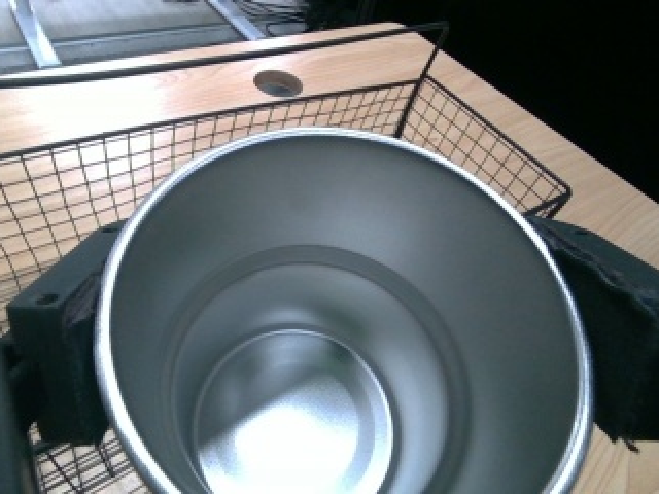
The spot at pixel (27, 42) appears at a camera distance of 55.5 inches.
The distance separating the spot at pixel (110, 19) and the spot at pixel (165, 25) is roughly 8.0 inches.
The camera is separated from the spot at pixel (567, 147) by 19.0 inches.
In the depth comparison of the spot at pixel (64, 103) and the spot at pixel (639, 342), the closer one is the spot at pixel (639, 342).
